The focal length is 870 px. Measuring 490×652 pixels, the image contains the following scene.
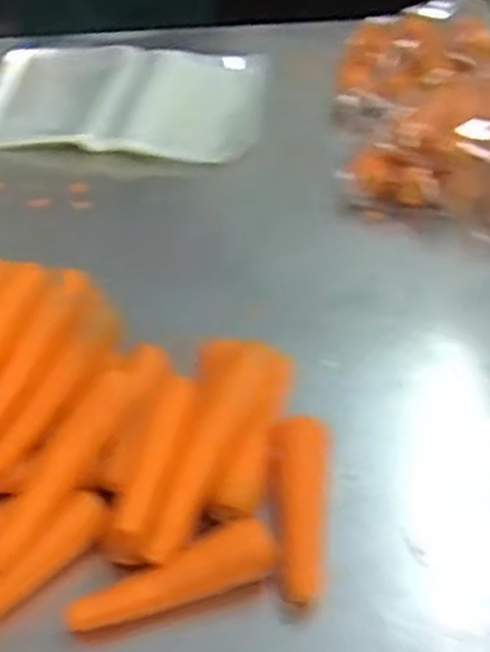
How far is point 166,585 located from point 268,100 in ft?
1.999

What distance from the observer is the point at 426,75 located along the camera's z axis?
102.0 cm

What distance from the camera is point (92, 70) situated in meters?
1.095

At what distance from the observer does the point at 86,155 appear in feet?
3.349

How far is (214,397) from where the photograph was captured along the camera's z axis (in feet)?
2.235

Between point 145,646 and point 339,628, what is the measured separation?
0.471 ft

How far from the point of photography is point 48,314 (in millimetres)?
646

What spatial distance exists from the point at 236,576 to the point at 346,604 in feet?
0.285

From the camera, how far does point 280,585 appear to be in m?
0.630

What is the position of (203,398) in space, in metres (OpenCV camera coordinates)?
(-0.033, 0.057, 0.676)

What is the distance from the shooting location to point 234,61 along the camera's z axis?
3.661 feet

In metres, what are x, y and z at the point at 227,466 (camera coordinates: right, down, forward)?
(-0.014, 0.108, 0.662)

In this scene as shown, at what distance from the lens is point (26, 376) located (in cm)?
63.9

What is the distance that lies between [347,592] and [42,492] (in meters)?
0.242

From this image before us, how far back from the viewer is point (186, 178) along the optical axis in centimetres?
101.2

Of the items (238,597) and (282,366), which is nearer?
(238,597)

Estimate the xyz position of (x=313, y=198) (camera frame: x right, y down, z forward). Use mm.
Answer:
(69, -131, 942)

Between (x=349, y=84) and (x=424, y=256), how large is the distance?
9.24 inches

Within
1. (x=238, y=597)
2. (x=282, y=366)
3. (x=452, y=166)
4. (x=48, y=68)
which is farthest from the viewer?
(x=48, y=68)

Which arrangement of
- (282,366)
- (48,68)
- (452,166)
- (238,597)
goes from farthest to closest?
(48,68)
(452,166)
(282,366)
(238,597)

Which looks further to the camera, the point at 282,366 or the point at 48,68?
the point at 48,68

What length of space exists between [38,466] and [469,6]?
687 millimetres
